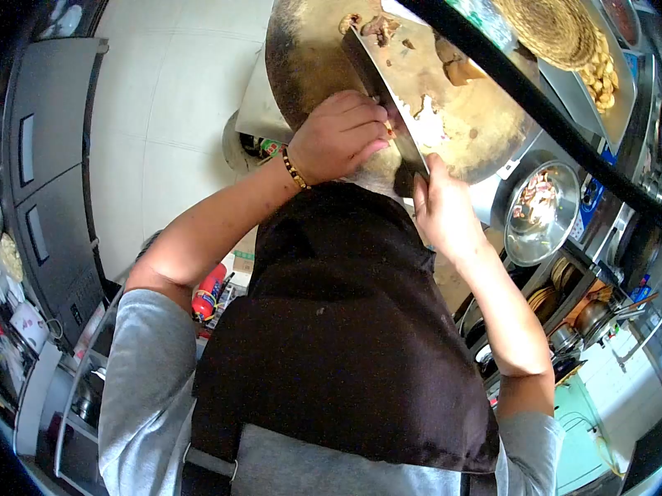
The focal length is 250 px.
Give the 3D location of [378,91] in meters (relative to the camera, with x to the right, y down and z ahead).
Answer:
(0.056, -0.197, 0.271)

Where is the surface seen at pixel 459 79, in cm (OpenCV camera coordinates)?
(16.1, -21.9, 24.2)

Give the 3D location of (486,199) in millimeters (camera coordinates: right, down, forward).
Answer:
(334, -106, 466)

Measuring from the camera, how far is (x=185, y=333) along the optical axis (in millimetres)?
196

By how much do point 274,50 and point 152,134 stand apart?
1180 millimetres

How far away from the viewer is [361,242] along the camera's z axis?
323mm

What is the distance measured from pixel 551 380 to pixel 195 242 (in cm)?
45.5

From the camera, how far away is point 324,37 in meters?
0.23

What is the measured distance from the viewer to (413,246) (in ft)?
1.03

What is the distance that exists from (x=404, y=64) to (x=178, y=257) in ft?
1.15

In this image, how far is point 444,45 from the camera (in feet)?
0.71

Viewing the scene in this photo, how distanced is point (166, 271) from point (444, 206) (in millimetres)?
297

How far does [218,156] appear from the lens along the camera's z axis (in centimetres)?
116.5

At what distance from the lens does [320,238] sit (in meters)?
0.33

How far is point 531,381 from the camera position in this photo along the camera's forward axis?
20.4 cm

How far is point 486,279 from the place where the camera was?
23.8 cm
